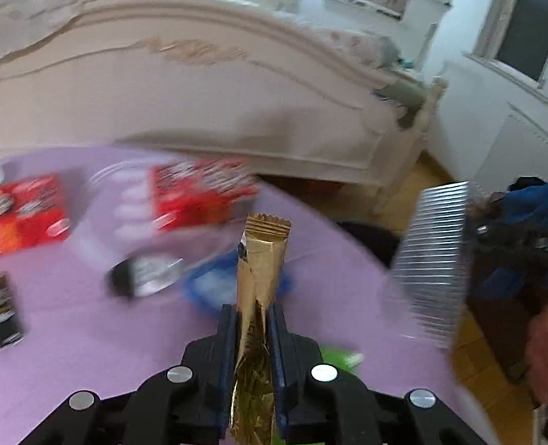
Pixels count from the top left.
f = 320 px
(1) Check which of the blue wrapper seen at (210, 286) and the cream bed seen at (156, 88) is farther from the camera.
Solution: Ranking the blue wrapper seen at (210, 286) and the cream bed seen at (156, 88) by depth, the farther comes out as the cream bed.
(2) How far is the spot at pixel (36, 155) located from the black-and-white wrapper seen at (149, 273)? Round it.
Solution: Measured point to point, the spot at pixel (36, 155) and the black-and-white wrapper seen at (149, 273) are 21cm apart.
(3) What's the z-distance of the black-and-white wrapper seen at (149, 273) from the camera? Round it.
Solution: From the viewpoint of this photo, the black-and-white wrapper seen at (149, 273) is 20cm away.
(4) depth check: the spot at pixel (36, 155) vs the spot at pixel (397, 415), which is farther
Solution: In this photo, of the spot at pixel (36, 155) and the spot at pixel (397, 415), the more distant one is the spot at pixel (36, 155).
(5) Compute the depth of the spot at pixel (462, 78) in camera coordinates. Round it.
Solution: The image puts the spot at pixel (462, 78) at a depth of 188cm.
(6) At what distance from the camera does the spot at pixel (25, 232) appear? Round it.
Solution: The spot at pixel (25, 232) sits 18cm from the camera.
